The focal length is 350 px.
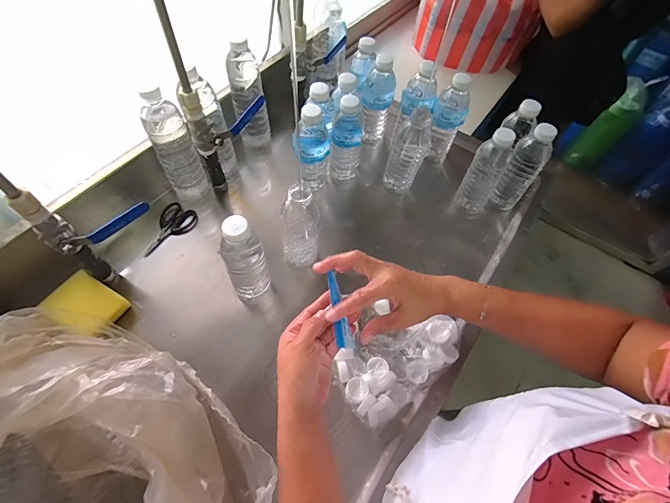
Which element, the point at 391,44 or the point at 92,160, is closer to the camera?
the point at 92,160

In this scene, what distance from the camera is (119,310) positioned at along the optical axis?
50.7 centimetres

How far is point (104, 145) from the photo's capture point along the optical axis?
2.003 ft

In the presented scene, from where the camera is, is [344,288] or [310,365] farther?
[344,288]

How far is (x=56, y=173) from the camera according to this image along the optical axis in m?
0.57

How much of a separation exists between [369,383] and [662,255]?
1.85m

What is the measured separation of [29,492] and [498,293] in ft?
1.98

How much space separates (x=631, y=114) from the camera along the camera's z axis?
5.603 ft

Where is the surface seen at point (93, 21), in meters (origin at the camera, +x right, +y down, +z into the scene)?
(-0.367, -0.349, 0.527)

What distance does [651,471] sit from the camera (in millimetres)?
196

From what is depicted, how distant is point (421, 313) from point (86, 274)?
49.5 centimetres

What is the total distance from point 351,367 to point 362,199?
1.166 ft

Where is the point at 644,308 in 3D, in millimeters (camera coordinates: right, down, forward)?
(1485, 272, 1654)

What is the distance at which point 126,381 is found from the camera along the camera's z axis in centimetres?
38.1

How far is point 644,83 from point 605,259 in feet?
3.04

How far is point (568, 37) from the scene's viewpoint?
0.73m

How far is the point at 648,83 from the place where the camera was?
1.75 m

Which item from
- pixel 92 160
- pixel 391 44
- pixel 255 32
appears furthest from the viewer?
pixel 391 44

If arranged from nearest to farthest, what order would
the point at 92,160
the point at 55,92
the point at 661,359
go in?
the point at 661,359 → the point at 55,92 → the point at 92,160

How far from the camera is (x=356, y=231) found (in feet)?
2.19

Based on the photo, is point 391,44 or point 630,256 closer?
point 391,44

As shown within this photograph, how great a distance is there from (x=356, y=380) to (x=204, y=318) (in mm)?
252

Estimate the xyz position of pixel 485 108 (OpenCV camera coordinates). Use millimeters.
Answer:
(442, -418, 1013)
